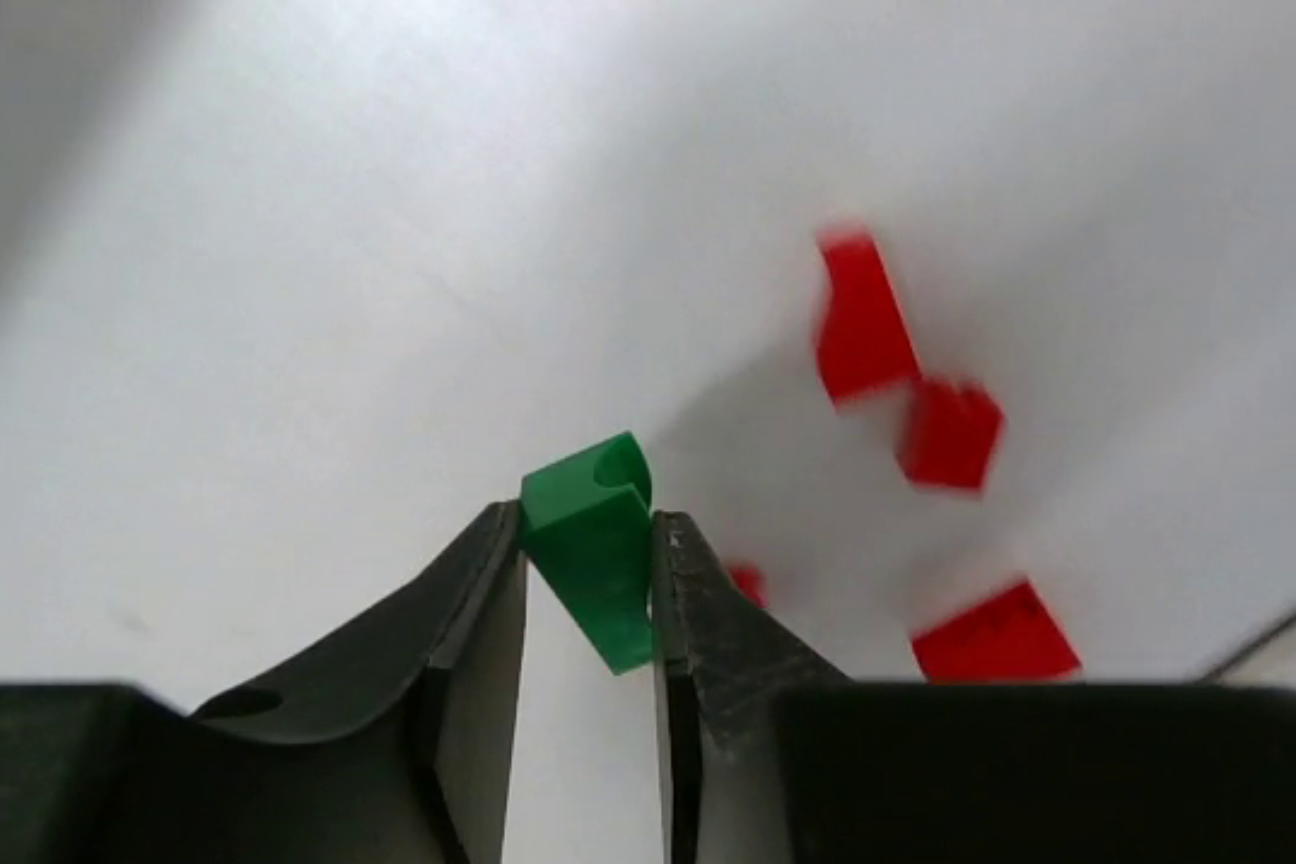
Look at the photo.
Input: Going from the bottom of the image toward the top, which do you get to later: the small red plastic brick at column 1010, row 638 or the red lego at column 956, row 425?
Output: The red lego.
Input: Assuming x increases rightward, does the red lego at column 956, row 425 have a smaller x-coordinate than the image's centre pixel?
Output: No.
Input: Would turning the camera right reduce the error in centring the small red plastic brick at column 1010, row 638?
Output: Yes.
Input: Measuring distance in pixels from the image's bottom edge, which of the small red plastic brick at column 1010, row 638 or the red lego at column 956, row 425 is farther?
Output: The red lego.
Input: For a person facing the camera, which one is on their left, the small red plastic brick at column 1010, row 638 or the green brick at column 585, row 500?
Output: The small red plastic brick.
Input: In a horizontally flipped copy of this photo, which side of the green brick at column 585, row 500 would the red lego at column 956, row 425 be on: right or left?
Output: Left.
